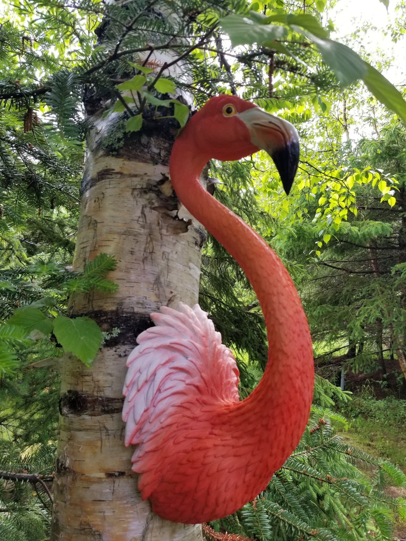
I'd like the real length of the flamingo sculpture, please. 41 cm
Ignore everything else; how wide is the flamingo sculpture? 17 cm
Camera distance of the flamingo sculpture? 46 cm
